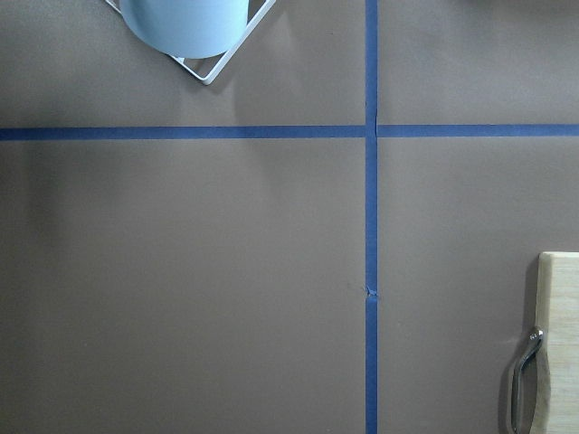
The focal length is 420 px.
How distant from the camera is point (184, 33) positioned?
0.231 m

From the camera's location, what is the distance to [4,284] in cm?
34.4

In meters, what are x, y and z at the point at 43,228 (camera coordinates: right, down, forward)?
(-0.200, 0.007, 0.342)

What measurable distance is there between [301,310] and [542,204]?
217mm

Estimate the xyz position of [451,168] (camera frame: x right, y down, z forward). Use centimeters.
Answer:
(13.3, -4.2, 34.5)

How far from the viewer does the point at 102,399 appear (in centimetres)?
34.9

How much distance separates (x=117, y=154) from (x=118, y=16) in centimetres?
11.0

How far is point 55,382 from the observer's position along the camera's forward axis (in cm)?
34.7

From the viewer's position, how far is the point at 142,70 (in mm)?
338

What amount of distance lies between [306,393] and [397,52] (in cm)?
29.0

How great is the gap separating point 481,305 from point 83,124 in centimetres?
35.8

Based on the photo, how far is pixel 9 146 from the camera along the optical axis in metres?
0.339

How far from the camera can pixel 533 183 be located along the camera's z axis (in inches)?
13.62

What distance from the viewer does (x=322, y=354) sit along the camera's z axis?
0.350 metres

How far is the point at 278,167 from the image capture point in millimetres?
343

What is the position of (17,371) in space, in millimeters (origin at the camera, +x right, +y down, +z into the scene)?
(-226, 126, 347)

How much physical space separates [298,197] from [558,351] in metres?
0.242

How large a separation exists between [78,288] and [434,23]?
0.361 metres
